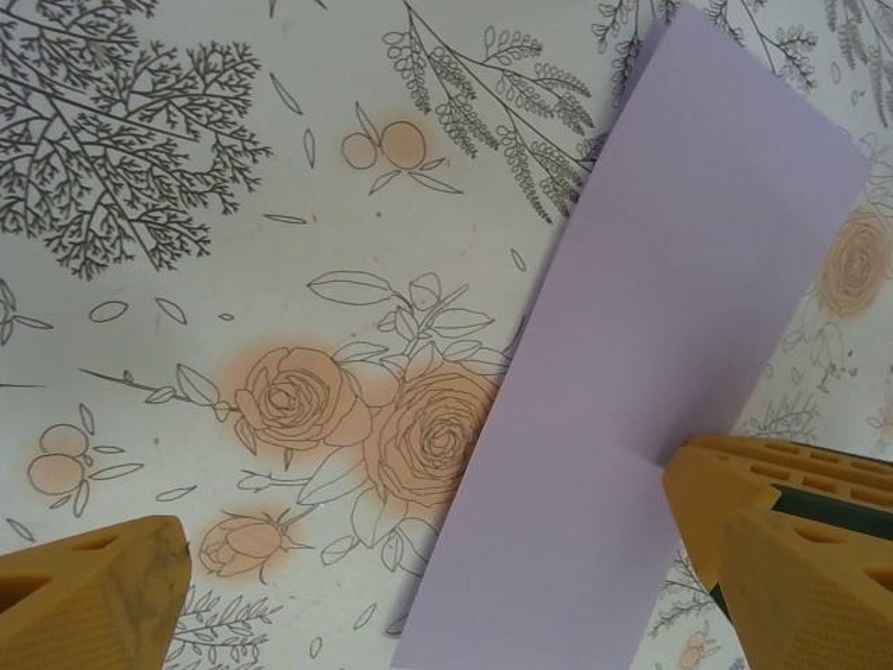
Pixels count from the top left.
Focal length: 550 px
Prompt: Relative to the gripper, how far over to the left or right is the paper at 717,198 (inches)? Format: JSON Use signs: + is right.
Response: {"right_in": 3.3}

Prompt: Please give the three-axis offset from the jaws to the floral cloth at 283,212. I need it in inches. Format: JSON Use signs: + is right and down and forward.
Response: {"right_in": -1.5, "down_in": -1.7, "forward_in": 2.2}

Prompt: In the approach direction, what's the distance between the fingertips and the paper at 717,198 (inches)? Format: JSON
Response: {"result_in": 4.2}

